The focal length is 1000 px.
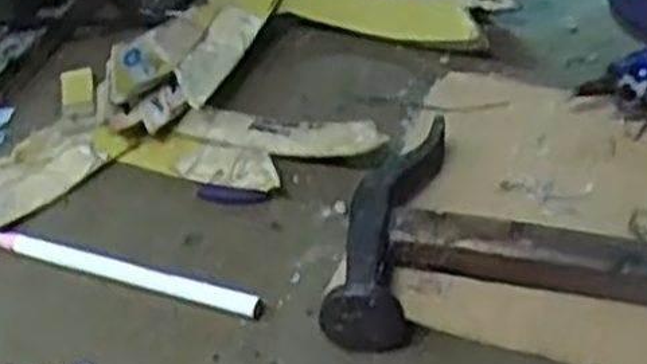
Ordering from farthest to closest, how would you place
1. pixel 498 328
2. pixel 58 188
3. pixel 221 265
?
pixel 58 188
pixel 221 265
pixel 498 328

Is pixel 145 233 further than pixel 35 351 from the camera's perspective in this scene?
Yes

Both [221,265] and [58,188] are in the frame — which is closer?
[221,265]

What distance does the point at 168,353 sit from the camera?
0.41 meters

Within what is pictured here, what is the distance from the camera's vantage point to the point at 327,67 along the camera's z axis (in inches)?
20.98

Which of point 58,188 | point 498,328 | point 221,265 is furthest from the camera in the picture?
point 58,188

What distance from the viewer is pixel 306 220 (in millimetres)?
454

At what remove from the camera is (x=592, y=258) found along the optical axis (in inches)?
15.60

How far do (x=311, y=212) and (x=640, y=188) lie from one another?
0.475 ft

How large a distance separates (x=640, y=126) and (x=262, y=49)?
0.20m

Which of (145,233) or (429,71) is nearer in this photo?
(145,233)

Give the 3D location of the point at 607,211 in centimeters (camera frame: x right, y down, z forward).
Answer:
(12.2, 1.2, 43.6)

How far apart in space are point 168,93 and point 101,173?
5.5cm

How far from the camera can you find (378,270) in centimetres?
39.3

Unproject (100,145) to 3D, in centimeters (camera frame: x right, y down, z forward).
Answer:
(-11.4, -1.8, 50.2)

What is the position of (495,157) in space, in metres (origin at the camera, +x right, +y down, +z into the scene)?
(0.080, -0.012, 0.470)

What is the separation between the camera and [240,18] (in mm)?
547

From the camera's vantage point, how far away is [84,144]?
50.6 centimetres

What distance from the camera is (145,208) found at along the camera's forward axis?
0.47 metres

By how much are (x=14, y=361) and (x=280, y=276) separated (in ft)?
0.38

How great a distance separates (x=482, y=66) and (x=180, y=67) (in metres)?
0.16

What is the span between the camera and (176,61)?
1.700 ft

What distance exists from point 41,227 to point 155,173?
61mm
